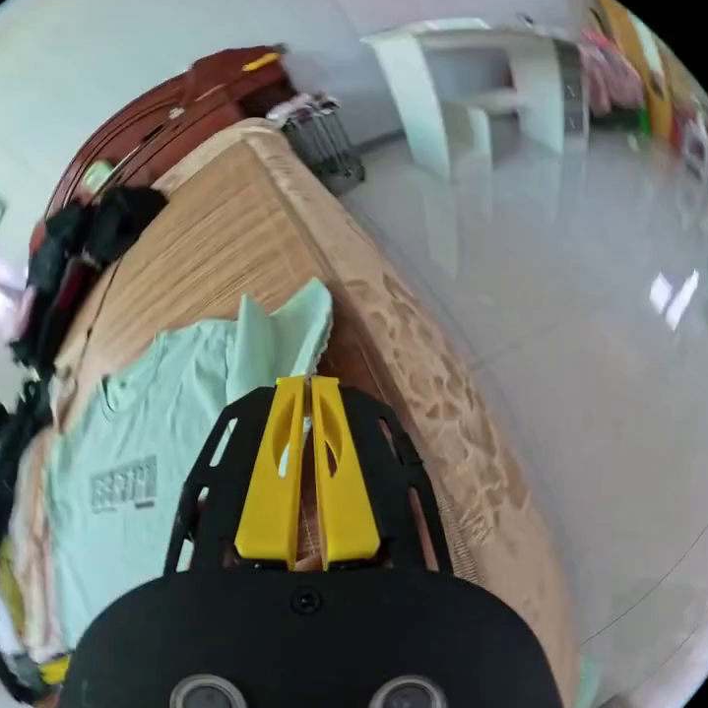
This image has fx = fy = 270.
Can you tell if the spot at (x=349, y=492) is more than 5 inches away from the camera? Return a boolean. False
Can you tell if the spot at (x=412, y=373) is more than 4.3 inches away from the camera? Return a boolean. True
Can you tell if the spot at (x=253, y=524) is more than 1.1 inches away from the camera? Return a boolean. True
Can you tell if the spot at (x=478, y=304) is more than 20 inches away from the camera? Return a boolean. True
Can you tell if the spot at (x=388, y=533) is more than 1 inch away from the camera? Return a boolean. True
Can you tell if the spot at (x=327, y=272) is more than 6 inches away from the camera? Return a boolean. True
